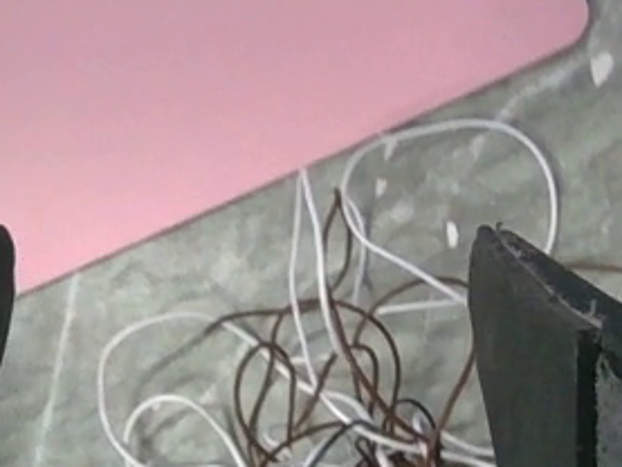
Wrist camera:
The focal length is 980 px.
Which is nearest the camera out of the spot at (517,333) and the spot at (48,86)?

The spot at (517,333).

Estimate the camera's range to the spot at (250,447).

Maybe 35.5 centimetres.

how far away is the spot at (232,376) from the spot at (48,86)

Roughly 15.6 centimetres in a straight line.

